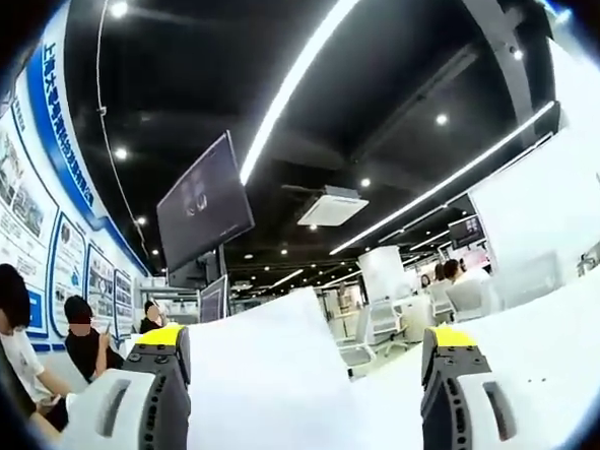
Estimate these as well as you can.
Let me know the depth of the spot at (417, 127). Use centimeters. I'd estimate 254.8 cm.
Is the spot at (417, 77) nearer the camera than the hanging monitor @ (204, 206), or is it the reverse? Going with the hanging monitor @ (204, 206).
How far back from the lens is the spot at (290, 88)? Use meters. I'd say 1.479 m.
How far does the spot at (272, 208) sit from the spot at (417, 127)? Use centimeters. Just about 276.7 cm.
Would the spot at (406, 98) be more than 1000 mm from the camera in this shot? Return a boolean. true
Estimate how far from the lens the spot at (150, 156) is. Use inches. Roughly 88.2 in from the viewpoint.
